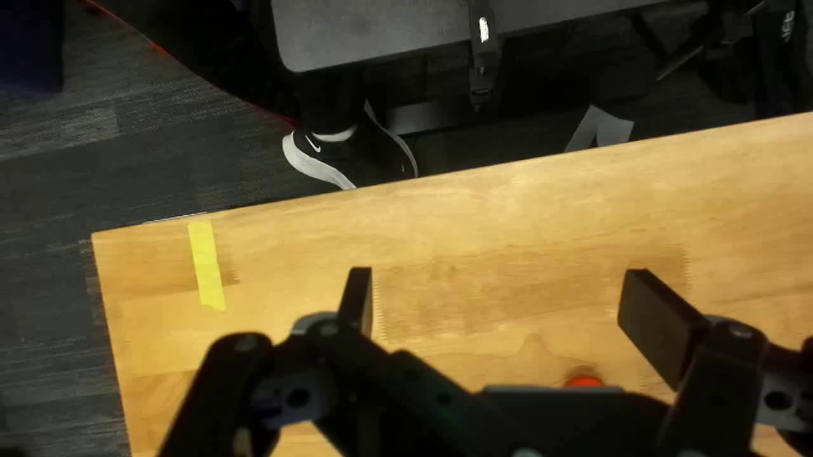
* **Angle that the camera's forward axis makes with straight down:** 8°
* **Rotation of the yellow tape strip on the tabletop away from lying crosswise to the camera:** 80°
